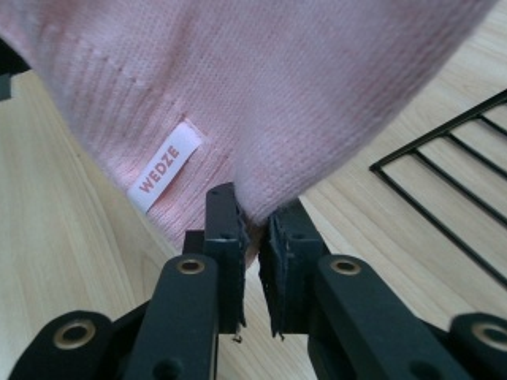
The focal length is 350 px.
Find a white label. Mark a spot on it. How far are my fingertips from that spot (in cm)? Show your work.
Where the fingertips would meet: at (246, 209), depth: about 11.2 cm
White label: at (167, 167), depth: about 13.0 cm
Forward = object depth - fingertip depth = 13.0 - 11.2 = 1.8 cm
Right of the fingertips: about -2.9 cm
Down from the fingertips: about -1.5 cm
Distance = sqrt(forward^2 + right^2 + down^2) = sqrt(1.8^2 + (-2.9)^2 + (-1.5)^2) = 3.7 cm
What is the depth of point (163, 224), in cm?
14.1
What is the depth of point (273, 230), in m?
0.09
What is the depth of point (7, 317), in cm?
20.3
